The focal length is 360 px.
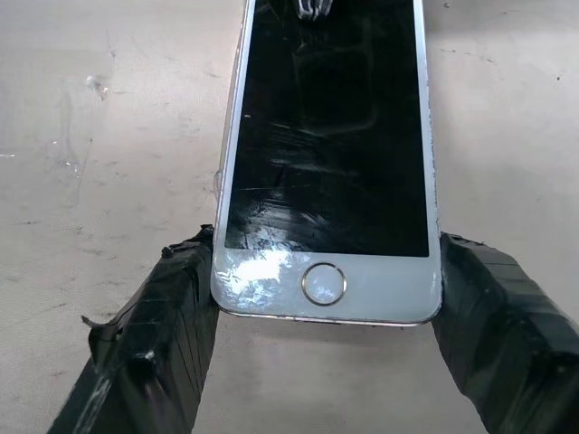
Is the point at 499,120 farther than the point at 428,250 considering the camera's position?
Yes

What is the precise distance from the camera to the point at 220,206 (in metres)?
0.09

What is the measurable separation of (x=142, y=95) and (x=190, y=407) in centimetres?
10.1

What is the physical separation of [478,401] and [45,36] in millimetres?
173

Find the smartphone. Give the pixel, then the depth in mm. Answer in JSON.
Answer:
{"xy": [329, 136], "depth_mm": 95}

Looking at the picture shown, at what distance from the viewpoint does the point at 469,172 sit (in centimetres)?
11.5

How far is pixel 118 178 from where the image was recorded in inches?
4.58

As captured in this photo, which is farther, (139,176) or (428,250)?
(139,176)

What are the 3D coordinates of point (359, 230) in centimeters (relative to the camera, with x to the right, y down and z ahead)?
(1.8, 0.3, 8.6)

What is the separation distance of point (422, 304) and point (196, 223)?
69 millimetres

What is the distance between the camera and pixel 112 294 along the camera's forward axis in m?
0.11

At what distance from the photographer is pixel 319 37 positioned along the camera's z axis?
0.10m

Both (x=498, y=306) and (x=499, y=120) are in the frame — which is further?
(x=499, y=120)

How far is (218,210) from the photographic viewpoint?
9.2cm

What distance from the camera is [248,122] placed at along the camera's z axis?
9.8 cm

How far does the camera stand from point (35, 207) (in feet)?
0.37

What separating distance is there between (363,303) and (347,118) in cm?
4.8

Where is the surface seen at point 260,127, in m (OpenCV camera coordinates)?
(-0.007, -0.024, 0.097)
